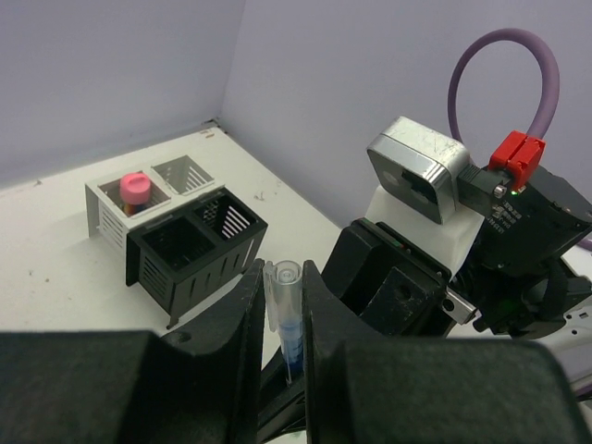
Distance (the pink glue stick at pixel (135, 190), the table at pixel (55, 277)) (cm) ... 19.1
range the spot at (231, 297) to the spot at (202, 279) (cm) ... 45.2
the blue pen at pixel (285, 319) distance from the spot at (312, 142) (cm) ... 76.7
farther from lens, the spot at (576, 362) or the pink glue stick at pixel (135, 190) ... spot at (576, 362)
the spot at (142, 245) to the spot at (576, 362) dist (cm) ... 79.4
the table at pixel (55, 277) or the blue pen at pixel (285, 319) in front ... blue pen
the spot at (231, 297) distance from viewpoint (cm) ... 10.3
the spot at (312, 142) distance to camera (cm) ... 87.4
